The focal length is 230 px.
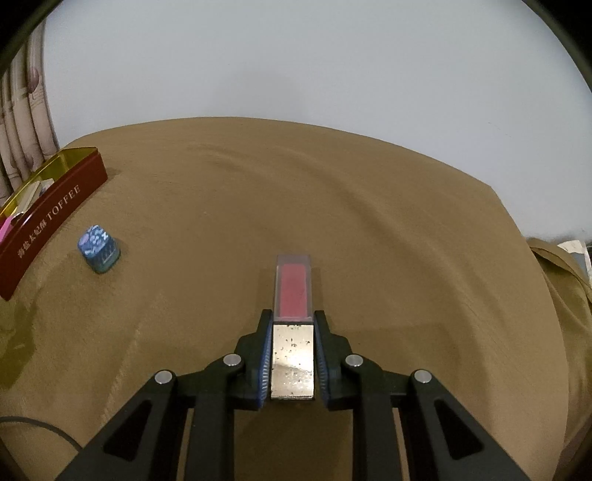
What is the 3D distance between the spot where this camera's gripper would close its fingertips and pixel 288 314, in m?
0.03

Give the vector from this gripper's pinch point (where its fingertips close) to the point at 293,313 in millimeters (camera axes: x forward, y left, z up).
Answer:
(-24, 2, 7)

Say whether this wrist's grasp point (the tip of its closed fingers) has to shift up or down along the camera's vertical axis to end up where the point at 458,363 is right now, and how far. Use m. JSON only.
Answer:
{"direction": "down", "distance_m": 0.026}

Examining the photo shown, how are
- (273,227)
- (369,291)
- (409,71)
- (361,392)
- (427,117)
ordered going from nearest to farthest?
(361,392)
(369,291)
(273,227)
(409,71)
(427,117)

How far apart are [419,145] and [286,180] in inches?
11.23

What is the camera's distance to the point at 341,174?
0.652 ft

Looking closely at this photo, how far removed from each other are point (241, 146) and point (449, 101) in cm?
33.6

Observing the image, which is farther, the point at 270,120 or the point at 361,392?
the point at 270,120

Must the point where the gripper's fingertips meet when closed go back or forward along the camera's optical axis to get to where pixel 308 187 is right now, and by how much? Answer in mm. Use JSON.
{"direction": "forward", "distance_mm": 51}

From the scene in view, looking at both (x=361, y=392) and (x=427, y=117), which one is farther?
(x=427, y=117)

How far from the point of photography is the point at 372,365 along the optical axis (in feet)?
0.23

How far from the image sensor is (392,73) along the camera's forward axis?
24.8 cm

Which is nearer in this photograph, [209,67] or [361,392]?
[361,392]

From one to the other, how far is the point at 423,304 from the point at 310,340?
7.2 centimetres

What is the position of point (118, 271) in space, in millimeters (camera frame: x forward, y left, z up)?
(115, 115, -13)

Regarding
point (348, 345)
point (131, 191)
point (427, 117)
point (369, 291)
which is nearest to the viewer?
point (348, 345)

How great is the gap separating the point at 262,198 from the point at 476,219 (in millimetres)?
214

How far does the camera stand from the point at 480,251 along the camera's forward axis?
14.8cm

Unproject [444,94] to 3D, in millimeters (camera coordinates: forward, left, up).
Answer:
(237, -241, 253)

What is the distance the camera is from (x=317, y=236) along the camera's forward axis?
0.14 m

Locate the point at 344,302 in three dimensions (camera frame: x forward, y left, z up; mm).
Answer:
(116, -26, -27)

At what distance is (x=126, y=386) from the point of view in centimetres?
7.2

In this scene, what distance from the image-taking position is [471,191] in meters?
0.22

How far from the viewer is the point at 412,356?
9.5 cm

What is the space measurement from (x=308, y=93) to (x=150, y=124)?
30.0 centimetres

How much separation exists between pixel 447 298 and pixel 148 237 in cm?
20.5

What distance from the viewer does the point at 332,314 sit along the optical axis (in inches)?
4.34
